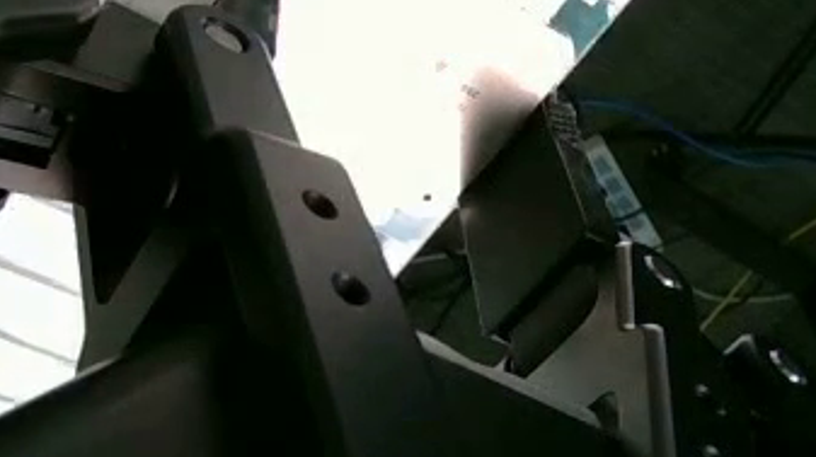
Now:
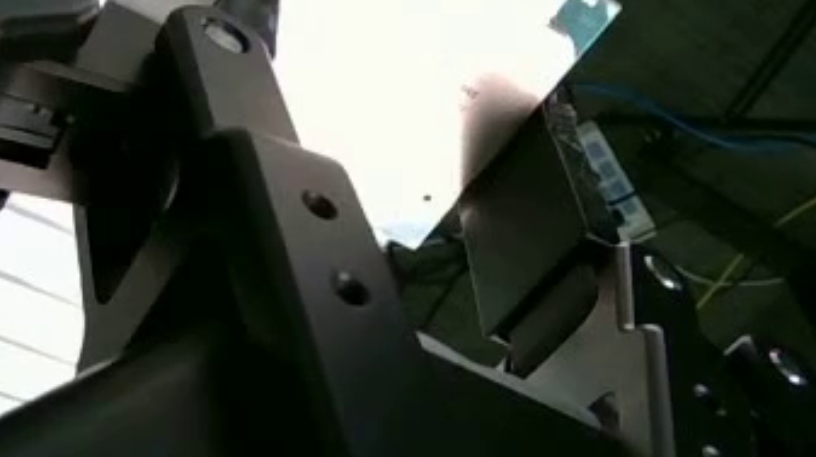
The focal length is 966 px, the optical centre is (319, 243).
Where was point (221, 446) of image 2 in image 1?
on the gripper
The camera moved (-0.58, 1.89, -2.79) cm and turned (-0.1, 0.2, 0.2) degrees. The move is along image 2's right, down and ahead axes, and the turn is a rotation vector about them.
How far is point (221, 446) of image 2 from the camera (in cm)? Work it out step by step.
Match in image 1: it moves with the camera, so can't triangulate
Estimated depth ≈ 7.5 cm
